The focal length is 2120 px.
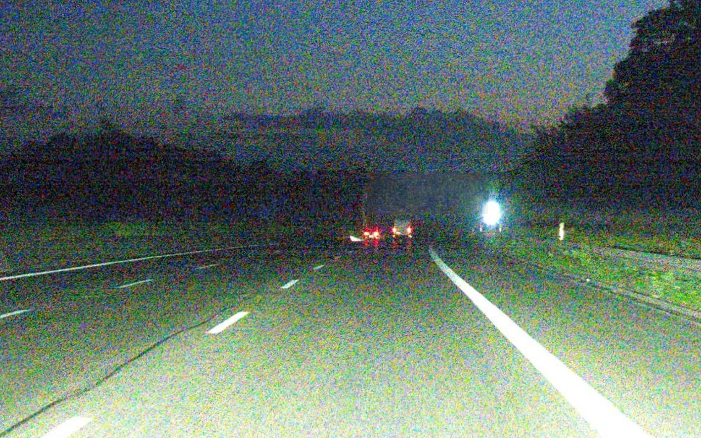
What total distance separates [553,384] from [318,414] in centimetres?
332

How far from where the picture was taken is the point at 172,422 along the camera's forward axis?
15.8m

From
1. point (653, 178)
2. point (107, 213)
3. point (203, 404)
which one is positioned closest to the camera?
point (203, 404)

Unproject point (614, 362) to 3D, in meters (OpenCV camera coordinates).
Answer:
(2.75, 1.49, 22.00)

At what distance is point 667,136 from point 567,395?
1858 inches

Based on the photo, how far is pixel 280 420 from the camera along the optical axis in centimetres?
1585

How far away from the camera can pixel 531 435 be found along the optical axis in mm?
14775

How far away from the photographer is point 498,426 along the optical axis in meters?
15.4

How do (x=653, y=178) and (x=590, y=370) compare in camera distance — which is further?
(x=653, y=178)

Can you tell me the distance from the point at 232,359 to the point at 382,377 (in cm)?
323

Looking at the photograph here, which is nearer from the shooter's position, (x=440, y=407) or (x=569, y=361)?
(x=440, y=407)

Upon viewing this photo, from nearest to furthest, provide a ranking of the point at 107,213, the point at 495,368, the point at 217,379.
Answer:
the point at 217,379, the point at 495,368, the point at 107,213

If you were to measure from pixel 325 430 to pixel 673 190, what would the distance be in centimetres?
4943

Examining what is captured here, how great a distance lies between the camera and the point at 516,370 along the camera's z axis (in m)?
20.6

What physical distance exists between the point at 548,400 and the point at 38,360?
6.83 m

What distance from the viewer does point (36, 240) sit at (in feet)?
200

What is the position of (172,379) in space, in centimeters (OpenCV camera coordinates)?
(-163, 146, 1940)

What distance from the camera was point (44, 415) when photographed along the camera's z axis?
16.2 metres

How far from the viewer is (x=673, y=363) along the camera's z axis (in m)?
21.8

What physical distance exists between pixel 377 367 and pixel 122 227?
58.9 metres

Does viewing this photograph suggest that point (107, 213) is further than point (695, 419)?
Yes

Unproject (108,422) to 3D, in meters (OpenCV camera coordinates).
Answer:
(-1.78, 1.49, 15.60)

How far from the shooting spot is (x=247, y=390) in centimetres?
1857
